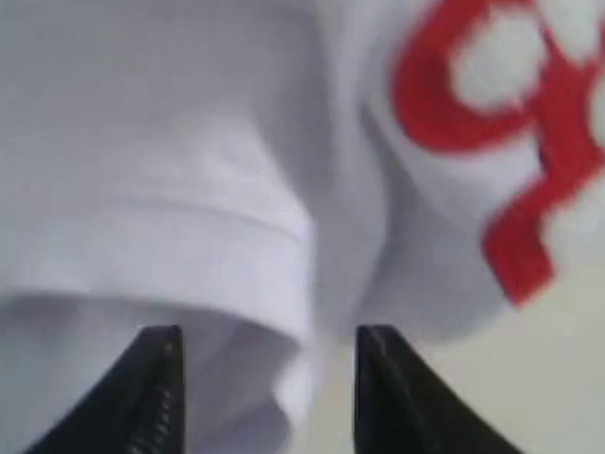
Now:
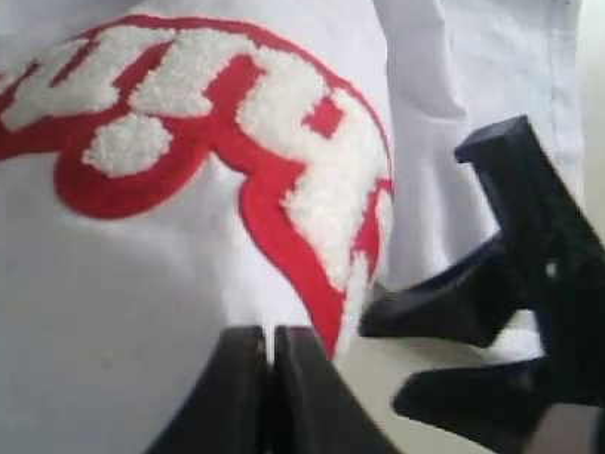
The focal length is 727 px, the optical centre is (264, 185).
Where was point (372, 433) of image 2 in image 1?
on the gripper
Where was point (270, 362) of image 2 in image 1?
on the gripper
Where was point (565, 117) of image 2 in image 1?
out of view
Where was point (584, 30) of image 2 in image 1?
out of view
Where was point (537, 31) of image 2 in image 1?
out of view
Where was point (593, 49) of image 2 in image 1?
out of view
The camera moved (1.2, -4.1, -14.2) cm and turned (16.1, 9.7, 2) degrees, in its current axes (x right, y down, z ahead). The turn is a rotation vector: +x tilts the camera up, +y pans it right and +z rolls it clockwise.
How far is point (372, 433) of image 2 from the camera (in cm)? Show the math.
Same point in image 1: it moves with the camera, so can't triangulate
Estimated depth ≈ 8.4 cm
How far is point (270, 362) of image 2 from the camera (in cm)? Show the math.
Same point in image 1: it moves with the camera, so can't triangulate
Estimated depth ≈ 10.4 cm
